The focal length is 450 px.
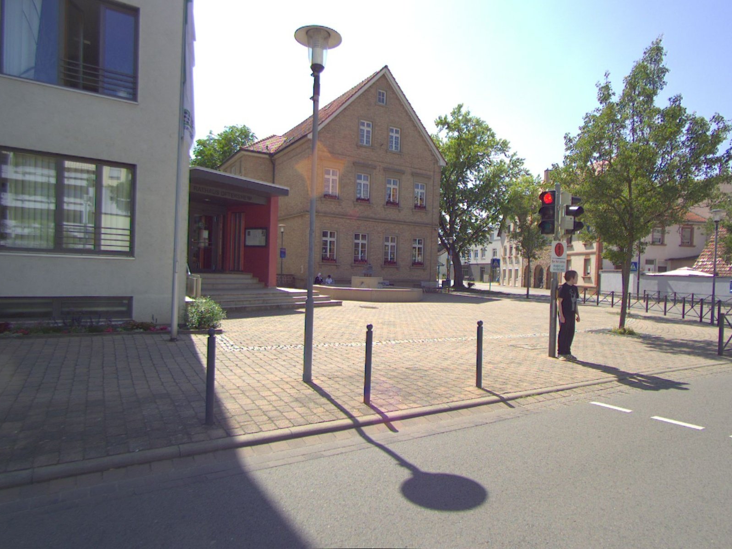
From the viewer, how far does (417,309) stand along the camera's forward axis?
1641cm

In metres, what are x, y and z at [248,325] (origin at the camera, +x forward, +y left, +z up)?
(10.45, 2.72, -1.13)

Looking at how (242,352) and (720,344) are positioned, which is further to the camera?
(720,344)

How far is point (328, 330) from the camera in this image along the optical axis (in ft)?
34.5

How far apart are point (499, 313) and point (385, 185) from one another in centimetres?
2065

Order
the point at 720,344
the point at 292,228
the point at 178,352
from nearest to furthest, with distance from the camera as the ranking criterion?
1. the point at 178,352
2. the point at 720,344
3. the point at 292,228

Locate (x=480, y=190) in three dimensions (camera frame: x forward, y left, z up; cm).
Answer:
(3890, -993, 702)

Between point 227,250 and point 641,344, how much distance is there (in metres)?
15.2

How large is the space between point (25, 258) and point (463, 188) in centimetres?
3515

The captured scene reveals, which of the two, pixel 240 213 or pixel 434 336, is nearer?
pixel 434 336

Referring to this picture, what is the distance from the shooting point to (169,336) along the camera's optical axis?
8282 millimetres

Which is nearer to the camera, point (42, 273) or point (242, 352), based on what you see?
point (242, 352)

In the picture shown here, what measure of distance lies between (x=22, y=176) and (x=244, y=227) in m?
9.19

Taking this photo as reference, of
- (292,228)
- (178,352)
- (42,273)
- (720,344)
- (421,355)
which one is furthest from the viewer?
(292,228)

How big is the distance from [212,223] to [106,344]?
11.7m

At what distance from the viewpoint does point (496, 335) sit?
11.0 meters

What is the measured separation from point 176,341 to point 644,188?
1241cm

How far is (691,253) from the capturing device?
4110cm

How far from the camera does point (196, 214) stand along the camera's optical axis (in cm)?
2064

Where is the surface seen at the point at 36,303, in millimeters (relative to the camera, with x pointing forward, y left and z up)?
(9749, 7093, -601)

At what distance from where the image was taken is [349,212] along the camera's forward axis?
31.5 m

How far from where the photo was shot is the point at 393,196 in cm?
3359

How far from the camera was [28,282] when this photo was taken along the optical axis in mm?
8974
